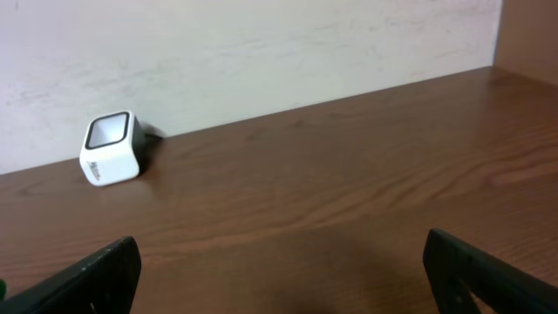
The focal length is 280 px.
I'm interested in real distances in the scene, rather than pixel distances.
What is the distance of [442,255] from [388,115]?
17.75 inches

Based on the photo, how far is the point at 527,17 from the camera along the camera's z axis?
1.677 feet

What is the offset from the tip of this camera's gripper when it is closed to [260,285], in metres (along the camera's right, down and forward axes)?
(-0.015, 0.088, 0.173)

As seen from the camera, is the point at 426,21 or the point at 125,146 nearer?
the point at 125,146

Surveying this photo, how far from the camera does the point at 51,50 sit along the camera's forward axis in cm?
50.7

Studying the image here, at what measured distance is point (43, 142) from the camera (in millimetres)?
586

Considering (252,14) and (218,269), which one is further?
(252,14)

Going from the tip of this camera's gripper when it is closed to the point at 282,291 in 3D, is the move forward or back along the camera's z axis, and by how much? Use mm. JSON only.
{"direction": "forward", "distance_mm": 164}

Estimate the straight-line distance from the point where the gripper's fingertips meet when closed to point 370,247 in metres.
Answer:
0.21

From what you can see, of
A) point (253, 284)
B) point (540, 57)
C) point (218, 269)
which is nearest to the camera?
point (253, 284)

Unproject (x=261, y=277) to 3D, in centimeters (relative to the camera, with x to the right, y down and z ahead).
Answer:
(-1.4, 11.9, 27.5)

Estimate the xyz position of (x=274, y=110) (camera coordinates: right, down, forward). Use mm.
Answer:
(-5, -97, 604)

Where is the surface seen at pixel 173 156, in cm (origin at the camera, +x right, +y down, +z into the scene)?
(-19.1, 0.1, 52.6)

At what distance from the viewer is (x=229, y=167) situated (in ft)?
1.49

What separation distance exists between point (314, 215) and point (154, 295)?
0.19 m

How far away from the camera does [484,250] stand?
0.25 m

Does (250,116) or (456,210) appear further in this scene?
(250,116)

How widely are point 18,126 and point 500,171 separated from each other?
82.5cm

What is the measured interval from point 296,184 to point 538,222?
252 millimetres

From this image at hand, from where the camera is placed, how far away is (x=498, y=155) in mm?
357

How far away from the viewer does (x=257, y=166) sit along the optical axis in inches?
17.39

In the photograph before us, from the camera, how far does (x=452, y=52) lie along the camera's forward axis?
0.58 metres

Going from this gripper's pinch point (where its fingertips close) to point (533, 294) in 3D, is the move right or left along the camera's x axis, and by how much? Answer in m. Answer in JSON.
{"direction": "right", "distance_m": 0.052}

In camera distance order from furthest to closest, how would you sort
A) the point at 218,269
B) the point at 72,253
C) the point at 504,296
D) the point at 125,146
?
the point at 125,146 > the point at 72,253 > the point at 218,269 > the point at 504,296

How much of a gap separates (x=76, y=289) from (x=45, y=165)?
70.2cm

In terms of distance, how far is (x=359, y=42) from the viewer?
554 millimetres

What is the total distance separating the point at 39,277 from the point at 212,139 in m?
0.33
